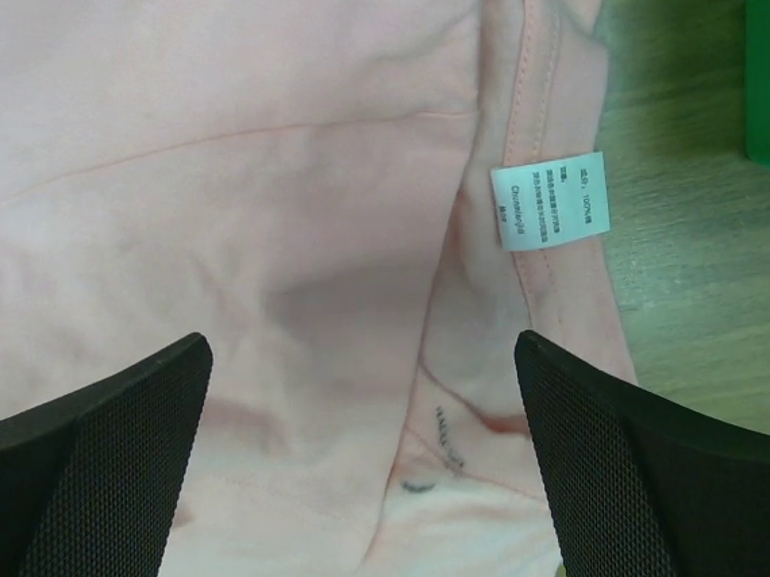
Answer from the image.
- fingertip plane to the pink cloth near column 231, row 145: 6 cm.
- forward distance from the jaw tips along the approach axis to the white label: 4 cm.
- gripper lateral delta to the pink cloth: Left 4 cm.
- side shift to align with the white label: Right 6 cm.
